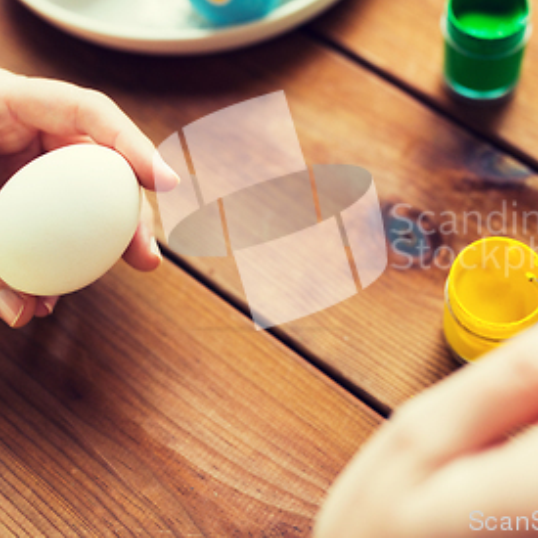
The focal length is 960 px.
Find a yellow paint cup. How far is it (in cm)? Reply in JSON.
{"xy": [492, 296], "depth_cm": 31.8}
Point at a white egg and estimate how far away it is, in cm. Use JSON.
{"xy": [63, 220], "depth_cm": 28.6}
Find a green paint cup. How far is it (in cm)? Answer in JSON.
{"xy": [486, 38], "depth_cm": 34.4}
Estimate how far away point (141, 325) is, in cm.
33.1
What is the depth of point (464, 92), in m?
0.373
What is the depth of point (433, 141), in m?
0.366
